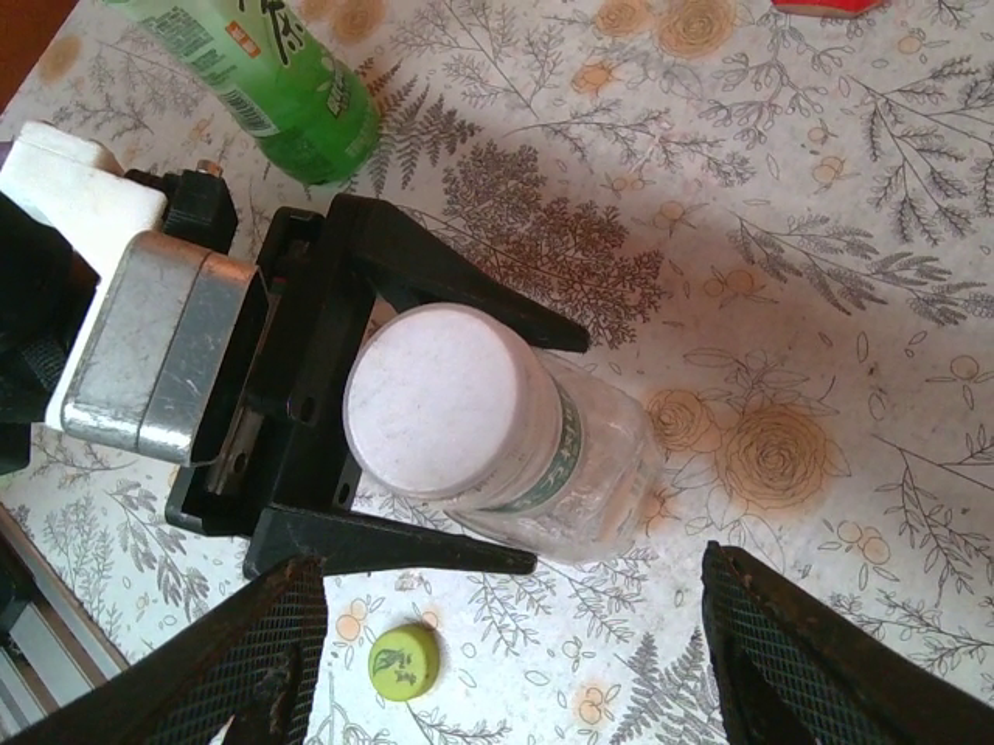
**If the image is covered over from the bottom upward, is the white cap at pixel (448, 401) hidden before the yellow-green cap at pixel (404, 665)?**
no

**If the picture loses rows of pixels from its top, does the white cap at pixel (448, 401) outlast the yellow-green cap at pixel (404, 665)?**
no

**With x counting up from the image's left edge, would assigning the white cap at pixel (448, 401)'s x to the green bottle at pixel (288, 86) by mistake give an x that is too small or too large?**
too large

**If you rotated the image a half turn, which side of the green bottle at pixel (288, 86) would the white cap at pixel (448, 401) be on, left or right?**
left

